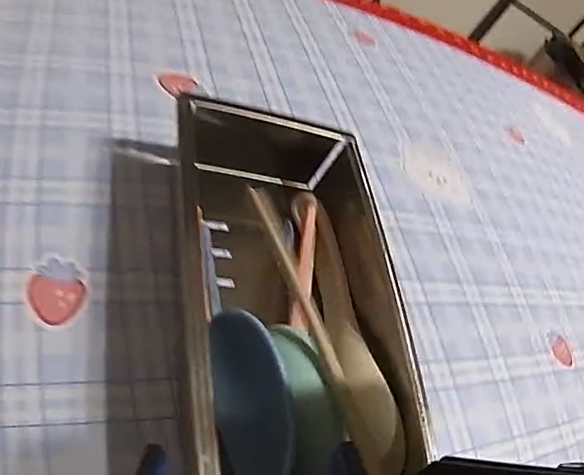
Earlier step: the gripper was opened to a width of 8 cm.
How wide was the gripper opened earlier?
8 cm
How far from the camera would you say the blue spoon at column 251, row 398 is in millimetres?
169
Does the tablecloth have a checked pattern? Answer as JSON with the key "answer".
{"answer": "yes"}
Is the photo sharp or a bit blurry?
A bit blurry
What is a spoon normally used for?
It is used for eating, stirring or serving food.
